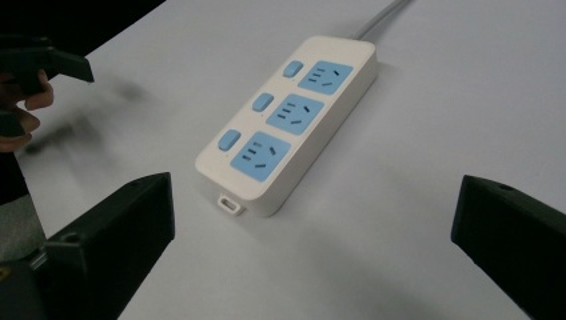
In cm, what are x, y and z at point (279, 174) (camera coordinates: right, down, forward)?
(-0.2, 0.9, 19.1)

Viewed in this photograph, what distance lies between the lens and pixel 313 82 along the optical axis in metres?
0.232

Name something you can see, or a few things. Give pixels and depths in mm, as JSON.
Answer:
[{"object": "power strip", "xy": [287, 120], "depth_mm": 215}]

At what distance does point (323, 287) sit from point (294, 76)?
0.163 m

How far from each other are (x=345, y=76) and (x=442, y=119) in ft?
0.254

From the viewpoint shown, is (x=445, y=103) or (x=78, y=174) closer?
(x=445, y=103)

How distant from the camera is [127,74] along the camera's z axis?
0.416 metres

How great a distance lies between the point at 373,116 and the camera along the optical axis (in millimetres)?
230

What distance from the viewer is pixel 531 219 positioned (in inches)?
2.63

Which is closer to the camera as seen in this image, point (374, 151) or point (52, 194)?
point (374, 151)

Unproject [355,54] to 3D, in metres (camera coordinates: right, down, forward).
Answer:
(0.060, -0.086, 0.236)

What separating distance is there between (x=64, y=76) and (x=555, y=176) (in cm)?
63.4

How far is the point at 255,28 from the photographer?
37.3cm

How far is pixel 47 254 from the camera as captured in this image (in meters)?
0.053

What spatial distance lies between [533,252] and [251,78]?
283 mm

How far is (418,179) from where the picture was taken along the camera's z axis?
0.188 meters

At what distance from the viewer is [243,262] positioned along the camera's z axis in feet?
0.635

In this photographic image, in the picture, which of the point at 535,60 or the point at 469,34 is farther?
the point at 469,34
